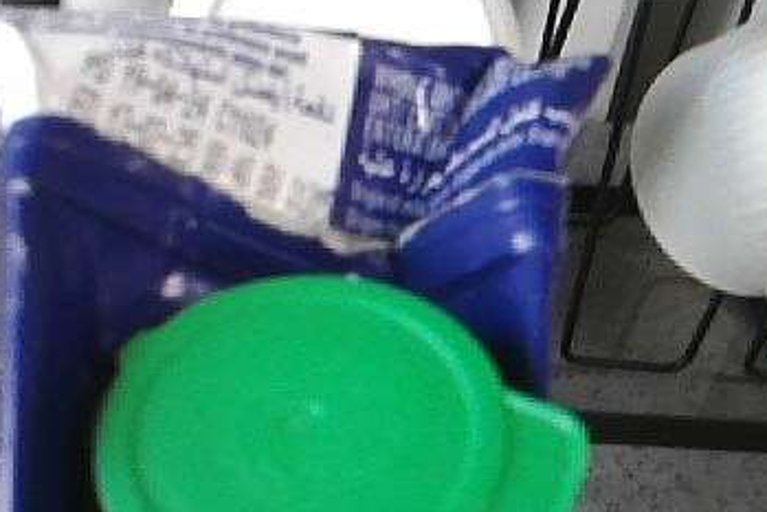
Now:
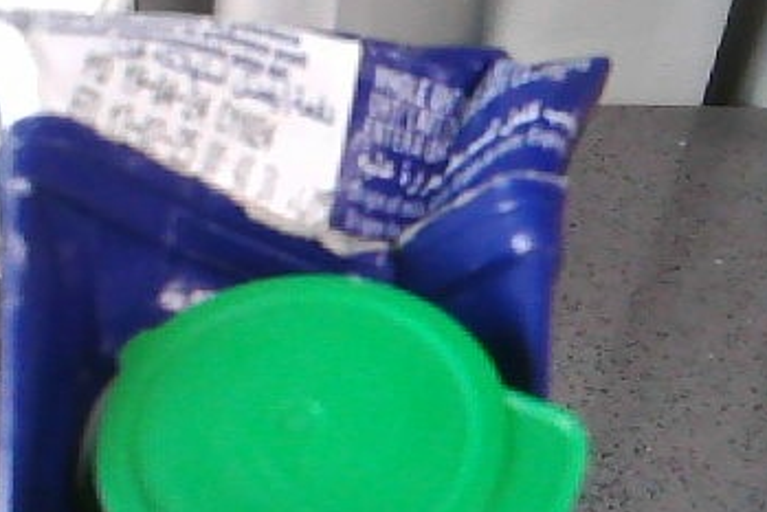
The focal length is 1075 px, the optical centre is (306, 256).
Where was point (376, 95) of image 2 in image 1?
moved
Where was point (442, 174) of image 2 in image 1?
moved
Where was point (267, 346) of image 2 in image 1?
moved
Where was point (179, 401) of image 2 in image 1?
moved
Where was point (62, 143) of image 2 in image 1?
on the gripper
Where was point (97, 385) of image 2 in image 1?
on the gripper
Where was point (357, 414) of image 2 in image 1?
moved
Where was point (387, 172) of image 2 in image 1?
moved
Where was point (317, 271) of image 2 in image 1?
moved
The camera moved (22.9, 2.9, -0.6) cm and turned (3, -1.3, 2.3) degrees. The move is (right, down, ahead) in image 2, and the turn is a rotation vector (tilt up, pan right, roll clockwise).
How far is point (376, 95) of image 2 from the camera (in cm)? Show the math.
Same point in image 1: it moved, so can't triangulate
Depth by eye ≈ 9.3 cm
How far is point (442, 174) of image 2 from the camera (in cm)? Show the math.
Same point in image 1: it moved, so can't triangulate
Depth by eye ≈ 9.4 cm
